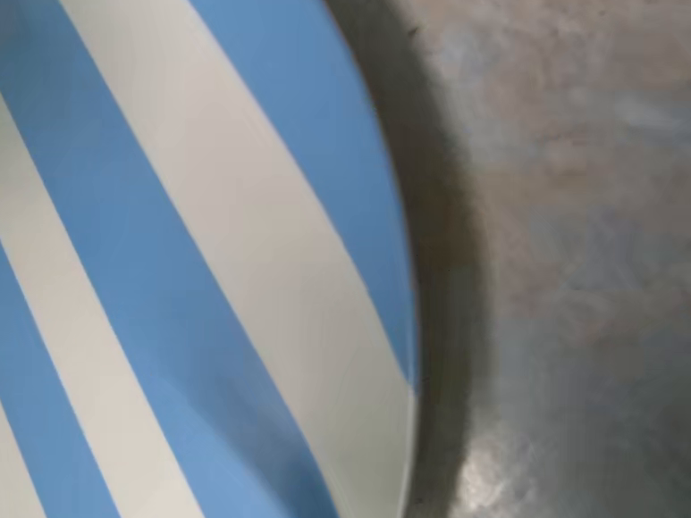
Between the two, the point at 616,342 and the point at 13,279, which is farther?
the point at 13,279

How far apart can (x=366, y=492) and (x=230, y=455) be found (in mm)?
30

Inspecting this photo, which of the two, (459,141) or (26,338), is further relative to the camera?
(26,338)

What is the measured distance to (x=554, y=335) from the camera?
96mm

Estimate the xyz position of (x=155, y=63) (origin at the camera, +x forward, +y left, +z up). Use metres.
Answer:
(0.125, 0.040, 0.039)

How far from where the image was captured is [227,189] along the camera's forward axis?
0.385 feet

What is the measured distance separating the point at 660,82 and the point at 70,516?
155 millimetres

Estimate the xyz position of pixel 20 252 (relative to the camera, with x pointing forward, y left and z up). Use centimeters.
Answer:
(15.5, 9.1, 0.2)

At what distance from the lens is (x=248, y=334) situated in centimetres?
11.6

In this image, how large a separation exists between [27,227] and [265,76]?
0.279 feet

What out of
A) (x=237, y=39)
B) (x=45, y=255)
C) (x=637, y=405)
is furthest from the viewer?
(x=45, y=255)

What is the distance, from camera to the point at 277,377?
0.372ft

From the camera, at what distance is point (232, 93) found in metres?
0.12

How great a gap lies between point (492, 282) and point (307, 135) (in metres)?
0.04

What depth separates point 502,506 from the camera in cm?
10.0

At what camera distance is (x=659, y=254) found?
3.53 inches

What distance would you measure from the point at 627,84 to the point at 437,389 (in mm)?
48

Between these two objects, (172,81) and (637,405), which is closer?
(637,405)

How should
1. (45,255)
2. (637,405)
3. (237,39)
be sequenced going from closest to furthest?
(637,405)
(237,39)
(45,255)

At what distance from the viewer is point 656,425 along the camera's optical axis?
0.09 m

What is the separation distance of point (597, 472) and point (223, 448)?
66 millimetres

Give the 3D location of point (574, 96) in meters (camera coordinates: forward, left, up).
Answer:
(0.094, -0.030, 0.020)

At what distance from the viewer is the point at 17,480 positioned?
0.532ft
